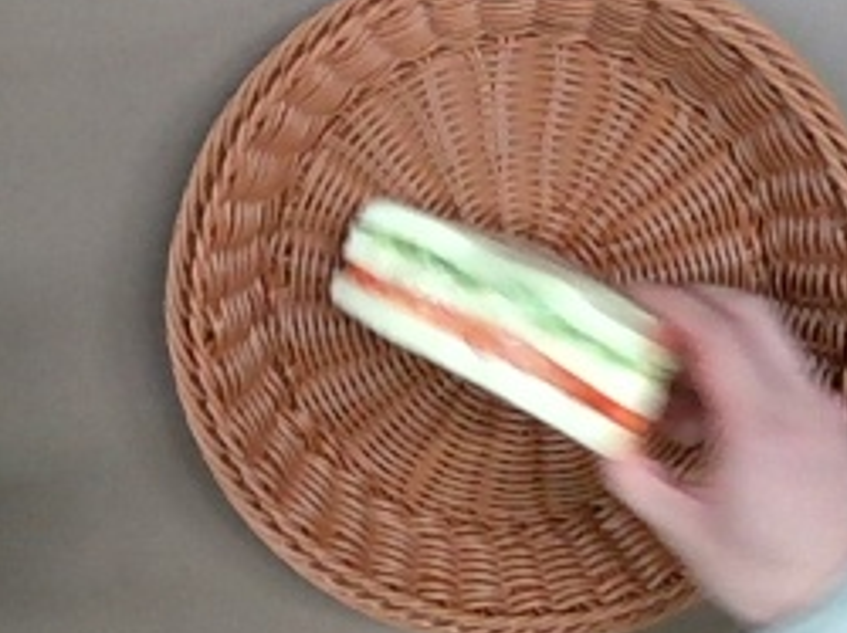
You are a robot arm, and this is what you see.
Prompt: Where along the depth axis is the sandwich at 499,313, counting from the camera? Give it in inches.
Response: 20.3 inches.

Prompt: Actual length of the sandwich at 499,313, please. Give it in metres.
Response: 0.143 metres.

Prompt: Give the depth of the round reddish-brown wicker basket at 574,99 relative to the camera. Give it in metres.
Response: 0.558 metres.

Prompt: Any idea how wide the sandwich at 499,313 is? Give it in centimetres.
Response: 5.6 centimetres.

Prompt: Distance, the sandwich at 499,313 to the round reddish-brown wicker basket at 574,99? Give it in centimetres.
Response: 10.5 centimetres.

